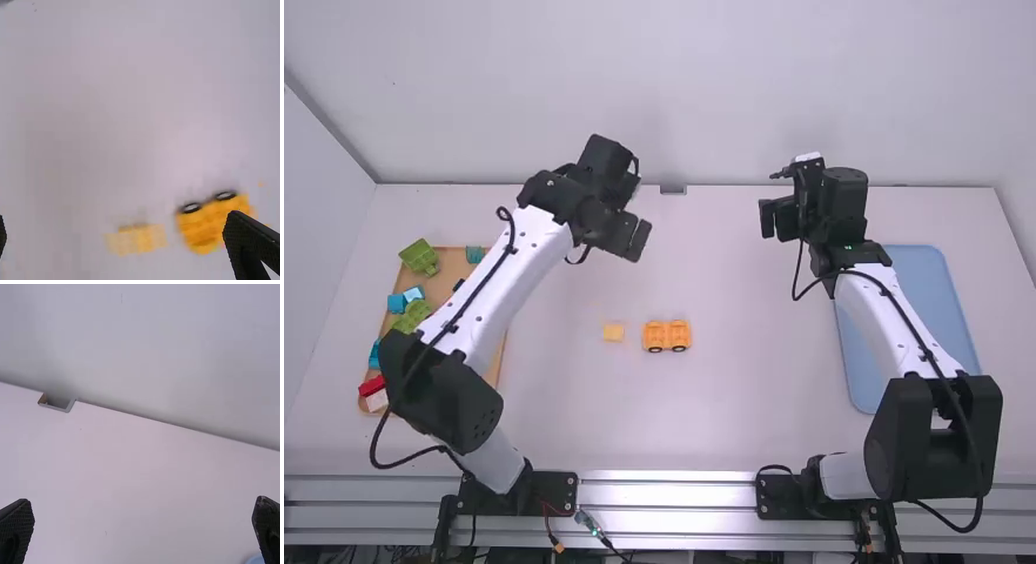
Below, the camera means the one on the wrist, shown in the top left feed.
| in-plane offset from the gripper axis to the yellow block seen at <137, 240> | 3.3 cm to the right, then 19.8 cm down. |
